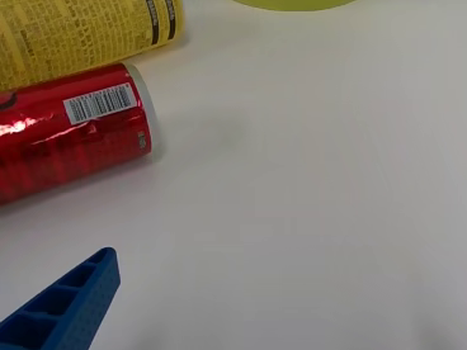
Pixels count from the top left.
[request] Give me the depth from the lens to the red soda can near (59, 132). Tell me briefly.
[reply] About 0.233 meters from the camera.
